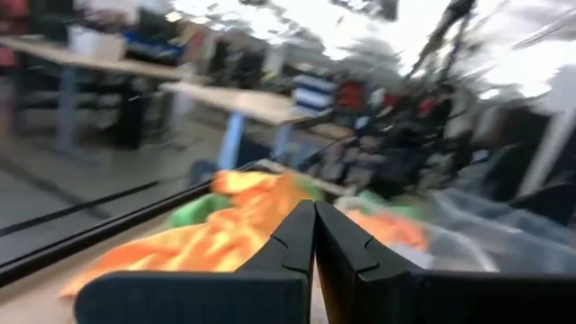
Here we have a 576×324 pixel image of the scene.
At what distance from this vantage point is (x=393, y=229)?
1.354 feet

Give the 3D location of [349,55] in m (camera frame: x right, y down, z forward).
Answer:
(0.862, -1.580, 4.206)

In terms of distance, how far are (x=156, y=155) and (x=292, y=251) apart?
339.3 centimetres

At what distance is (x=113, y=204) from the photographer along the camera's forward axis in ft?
6.698

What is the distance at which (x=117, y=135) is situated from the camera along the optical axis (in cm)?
308.8

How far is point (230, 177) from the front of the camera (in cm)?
66.8

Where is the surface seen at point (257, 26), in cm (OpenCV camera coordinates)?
(-48.4, -207.2, 436.0)

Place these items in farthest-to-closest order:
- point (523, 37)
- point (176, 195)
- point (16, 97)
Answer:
point (523, 37)
point (16, 97)
point (176, 195)

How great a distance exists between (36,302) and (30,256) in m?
0.067

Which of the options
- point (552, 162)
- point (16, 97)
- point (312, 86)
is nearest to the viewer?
point (312, 86)

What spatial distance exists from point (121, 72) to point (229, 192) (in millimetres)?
2465

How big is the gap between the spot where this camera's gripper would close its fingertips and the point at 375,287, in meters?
0.058

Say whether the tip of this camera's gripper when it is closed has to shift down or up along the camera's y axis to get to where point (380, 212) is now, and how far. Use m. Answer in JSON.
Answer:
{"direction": "down", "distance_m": 0.051}

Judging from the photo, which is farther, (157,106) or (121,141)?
(157,106)

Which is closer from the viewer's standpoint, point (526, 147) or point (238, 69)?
point (526, 147)

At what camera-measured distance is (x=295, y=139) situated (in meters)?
1.914

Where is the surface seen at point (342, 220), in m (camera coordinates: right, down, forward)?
(0.015, 0.016, 0.086)

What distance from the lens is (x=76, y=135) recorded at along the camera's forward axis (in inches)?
119.25

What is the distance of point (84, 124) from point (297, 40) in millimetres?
3061

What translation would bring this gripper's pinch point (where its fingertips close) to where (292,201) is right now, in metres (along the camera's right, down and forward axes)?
(-0.006, 0.055, 0.484)

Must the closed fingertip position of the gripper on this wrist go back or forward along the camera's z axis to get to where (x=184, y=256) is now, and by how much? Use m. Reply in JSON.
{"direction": "forward", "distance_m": 0.269}

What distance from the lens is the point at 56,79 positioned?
8.922ft

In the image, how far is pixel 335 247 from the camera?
0.074 metres

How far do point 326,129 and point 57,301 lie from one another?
203.3cm

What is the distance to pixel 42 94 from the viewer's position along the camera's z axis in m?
2.712

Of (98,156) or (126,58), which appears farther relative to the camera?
(126,58)

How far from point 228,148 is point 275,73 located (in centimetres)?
300.4
